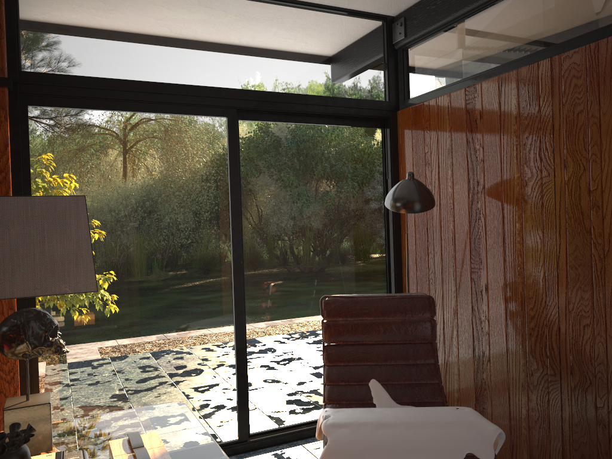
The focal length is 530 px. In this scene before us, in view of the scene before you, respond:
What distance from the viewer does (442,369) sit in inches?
122

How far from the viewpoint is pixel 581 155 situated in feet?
7.36

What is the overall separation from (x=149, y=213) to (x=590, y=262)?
2088 mm

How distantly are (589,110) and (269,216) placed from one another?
1.70m

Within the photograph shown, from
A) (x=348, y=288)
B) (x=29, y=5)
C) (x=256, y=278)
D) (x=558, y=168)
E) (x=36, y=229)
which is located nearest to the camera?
(x=36, y=229)

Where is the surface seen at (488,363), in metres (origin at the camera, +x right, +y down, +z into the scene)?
(0.95, 0.70, 2.77)

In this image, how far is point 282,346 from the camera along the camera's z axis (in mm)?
3125

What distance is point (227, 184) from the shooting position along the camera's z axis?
2938mm

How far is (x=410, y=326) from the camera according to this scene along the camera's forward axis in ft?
8.79

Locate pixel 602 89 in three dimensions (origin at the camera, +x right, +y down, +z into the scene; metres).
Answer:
(1.20, -0.57, 2.15)

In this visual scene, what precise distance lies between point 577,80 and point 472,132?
64 centimetres

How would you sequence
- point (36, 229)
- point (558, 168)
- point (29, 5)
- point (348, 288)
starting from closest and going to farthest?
point (36, 229)
point (558, 168)
point (29, 5)
point (348, 288)

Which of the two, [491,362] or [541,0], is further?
[491,362]

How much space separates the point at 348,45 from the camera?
328cm

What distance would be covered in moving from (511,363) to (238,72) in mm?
2109

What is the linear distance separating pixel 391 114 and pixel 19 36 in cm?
211

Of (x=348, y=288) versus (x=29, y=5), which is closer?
(x=29, y=5)

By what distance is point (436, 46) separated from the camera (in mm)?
3100

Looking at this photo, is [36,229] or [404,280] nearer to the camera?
[36,229]

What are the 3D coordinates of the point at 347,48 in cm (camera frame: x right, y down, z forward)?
(26, -112, 328)

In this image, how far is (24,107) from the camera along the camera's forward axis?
2.50 meters

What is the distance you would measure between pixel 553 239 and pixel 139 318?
2.04 m

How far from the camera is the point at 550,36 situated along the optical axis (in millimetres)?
2404
